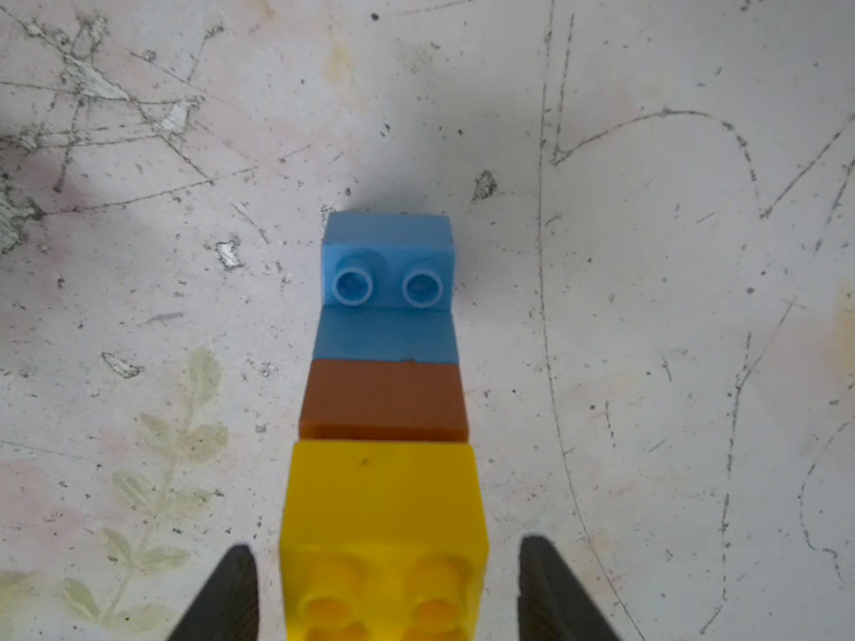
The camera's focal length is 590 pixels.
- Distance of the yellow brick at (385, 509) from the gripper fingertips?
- 1.1 centimetres.
